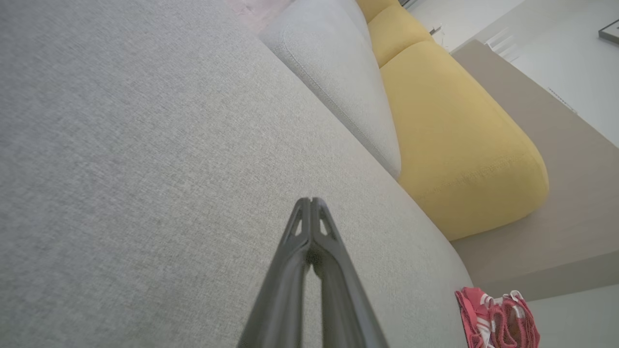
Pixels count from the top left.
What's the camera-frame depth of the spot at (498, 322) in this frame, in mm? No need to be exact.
around 409 mm

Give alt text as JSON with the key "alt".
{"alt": "A gripper over a grey sofa with yellow cushions and a red and white cloth at the edge"}

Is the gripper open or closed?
The gripper looks closed, with its fingertips together.

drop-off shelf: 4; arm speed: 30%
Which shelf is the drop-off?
Shelf 4

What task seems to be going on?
Possibly picking up cloth from a sofa

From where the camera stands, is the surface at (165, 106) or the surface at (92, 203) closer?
the surface at (92, 203)

